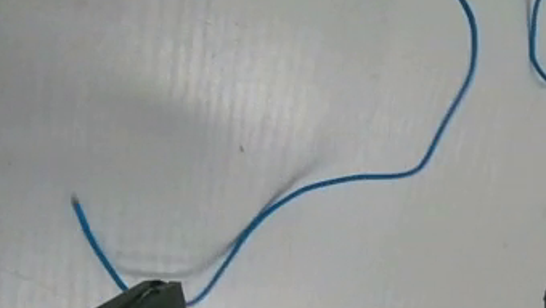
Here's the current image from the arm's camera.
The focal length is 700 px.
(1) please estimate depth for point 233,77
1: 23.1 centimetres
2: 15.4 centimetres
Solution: 1
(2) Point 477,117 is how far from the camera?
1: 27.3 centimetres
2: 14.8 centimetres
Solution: 1
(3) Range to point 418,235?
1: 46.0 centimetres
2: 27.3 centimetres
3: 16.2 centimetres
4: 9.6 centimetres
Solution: 2
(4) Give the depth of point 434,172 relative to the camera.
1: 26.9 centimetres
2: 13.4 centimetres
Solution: 1
